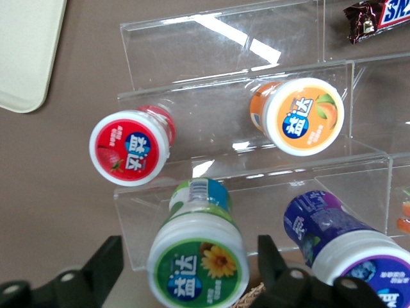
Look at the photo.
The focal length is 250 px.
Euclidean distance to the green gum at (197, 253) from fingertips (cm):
3.0
